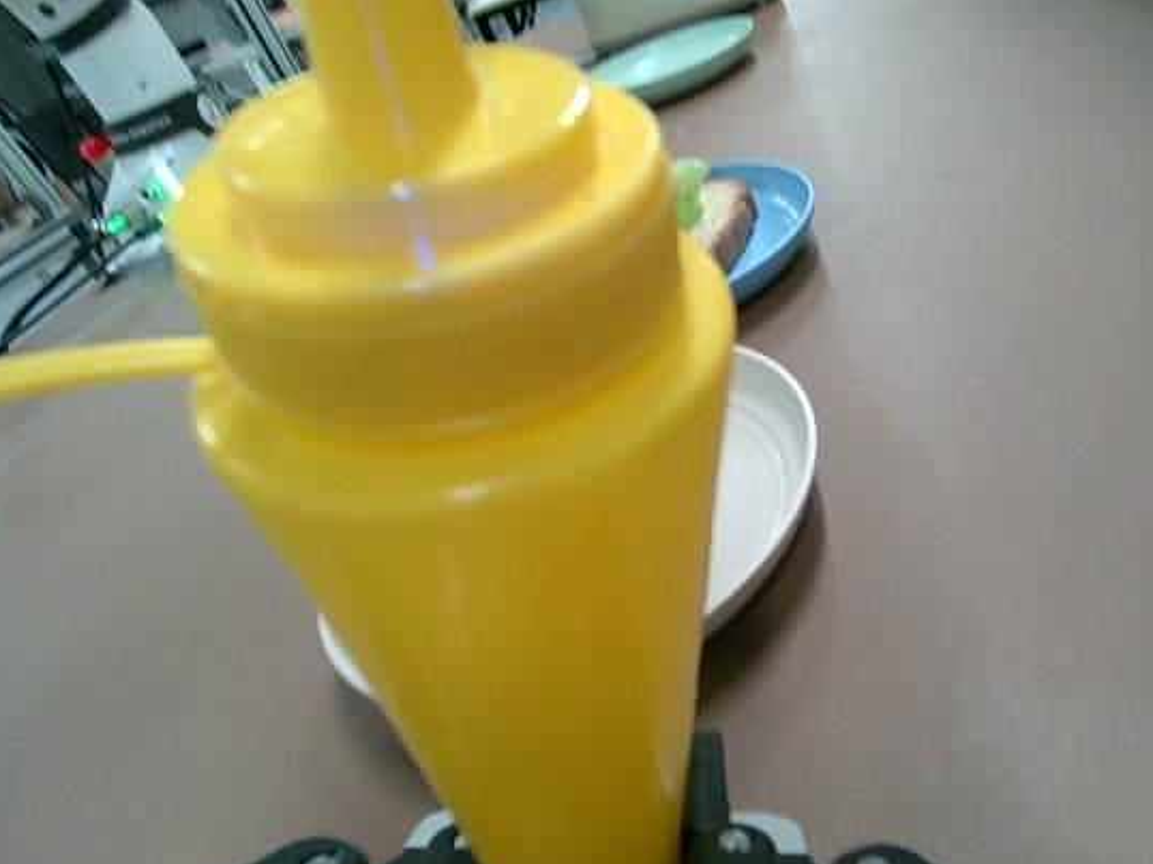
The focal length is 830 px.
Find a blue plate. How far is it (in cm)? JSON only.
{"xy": [785, 196], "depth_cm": 49.6}
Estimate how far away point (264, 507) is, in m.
0.065
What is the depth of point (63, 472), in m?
0.557
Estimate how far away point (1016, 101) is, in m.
0.536
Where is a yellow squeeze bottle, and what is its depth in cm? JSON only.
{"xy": [459, 401], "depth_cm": 6.1}
